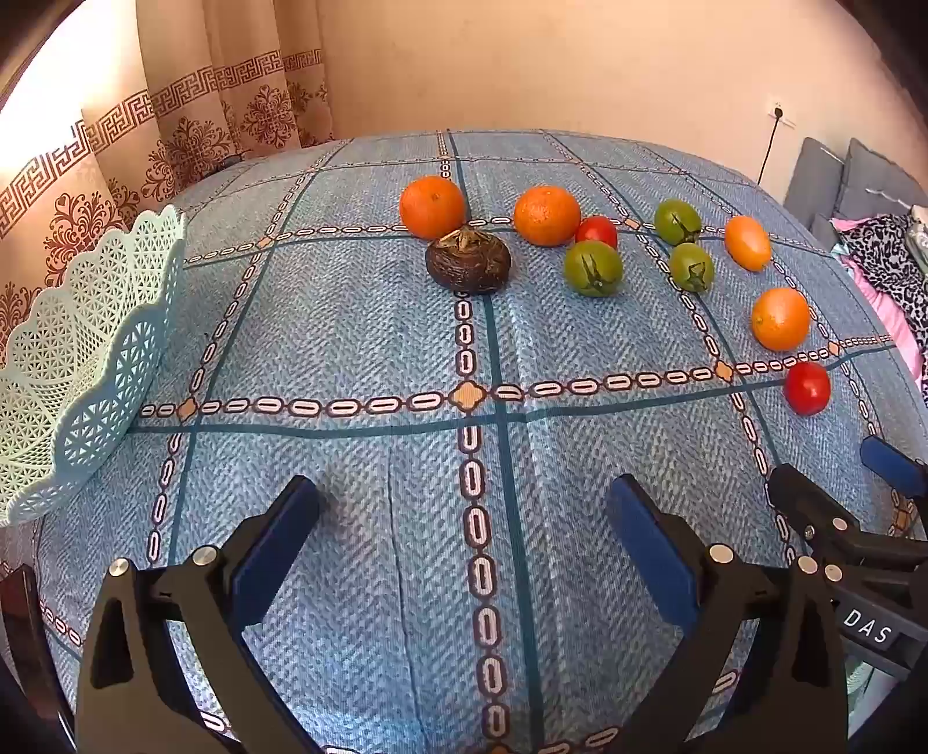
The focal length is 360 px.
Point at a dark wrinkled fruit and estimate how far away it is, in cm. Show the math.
Location: (468, 260)
Edge pixels: (427, 248), (508, 273)
Apparent size = √((508 − 427)² + (273 − 248)²) = 85 px
Actual size ≈ 4.0 cm
Depth = focal length × actual size / apparent size = 360 × 4.0 / 85 = 16.9 cm
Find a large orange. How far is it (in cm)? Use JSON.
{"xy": [546, 218], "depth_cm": 17.4}
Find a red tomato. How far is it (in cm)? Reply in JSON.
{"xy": [594, 228], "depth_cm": 17.1}
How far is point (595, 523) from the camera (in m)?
0.10
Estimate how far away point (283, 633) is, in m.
0.08
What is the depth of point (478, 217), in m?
0.21
